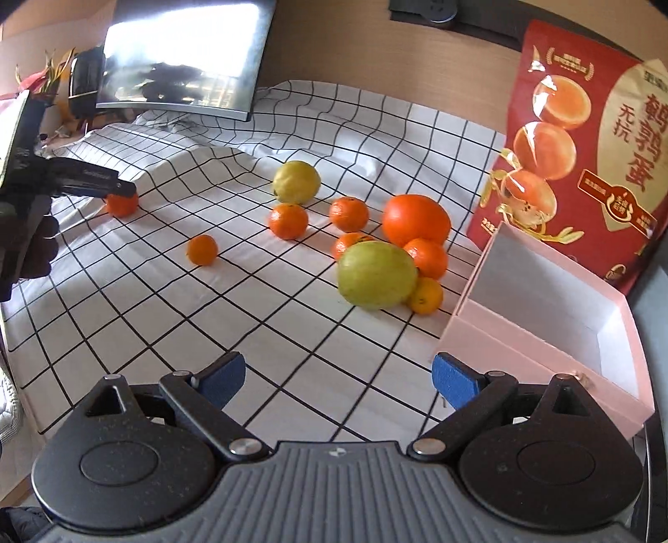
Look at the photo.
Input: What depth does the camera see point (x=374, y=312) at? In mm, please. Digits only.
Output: 273
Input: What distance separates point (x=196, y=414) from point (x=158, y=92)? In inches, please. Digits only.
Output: 28.8
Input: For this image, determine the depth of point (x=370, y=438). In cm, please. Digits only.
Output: 17.7
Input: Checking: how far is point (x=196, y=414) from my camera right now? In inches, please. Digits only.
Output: 2.5
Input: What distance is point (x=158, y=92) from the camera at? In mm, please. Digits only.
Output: 511
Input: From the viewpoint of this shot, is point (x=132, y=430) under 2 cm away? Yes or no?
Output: No
